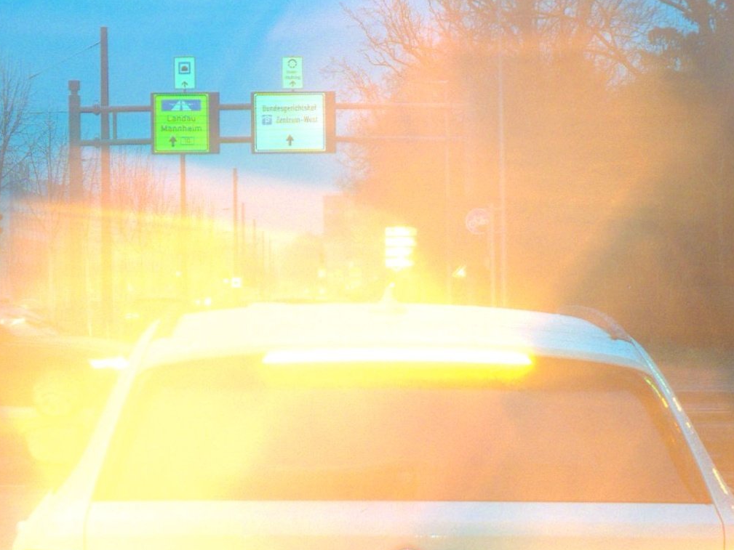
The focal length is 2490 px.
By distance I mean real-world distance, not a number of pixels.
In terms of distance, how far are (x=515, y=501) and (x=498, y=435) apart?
0.13m

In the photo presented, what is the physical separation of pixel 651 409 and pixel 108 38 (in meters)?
64.8

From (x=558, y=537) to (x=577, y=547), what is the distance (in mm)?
45

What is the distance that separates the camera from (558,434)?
4947mm

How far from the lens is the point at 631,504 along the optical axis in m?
4.95

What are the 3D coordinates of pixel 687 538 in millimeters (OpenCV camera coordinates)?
(638, 520, 4956)

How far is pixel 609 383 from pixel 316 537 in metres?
0.72

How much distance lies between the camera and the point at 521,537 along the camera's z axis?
194 inches

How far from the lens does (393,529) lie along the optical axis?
4918 millimetres

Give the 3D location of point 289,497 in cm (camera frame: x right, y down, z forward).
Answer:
(-15, 44, 491)

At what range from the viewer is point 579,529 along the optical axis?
4936 millimetres

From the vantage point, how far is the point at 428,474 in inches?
194

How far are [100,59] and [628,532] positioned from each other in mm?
64776

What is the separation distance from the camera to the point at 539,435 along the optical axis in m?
4.96

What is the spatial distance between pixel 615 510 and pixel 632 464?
96 mm

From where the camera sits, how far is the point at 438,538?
194 inches

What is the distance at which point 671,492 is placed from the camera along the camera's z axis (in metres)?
4.96

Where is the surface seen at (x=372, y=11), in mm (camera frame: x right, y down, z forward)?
(157, -7242, 69146)
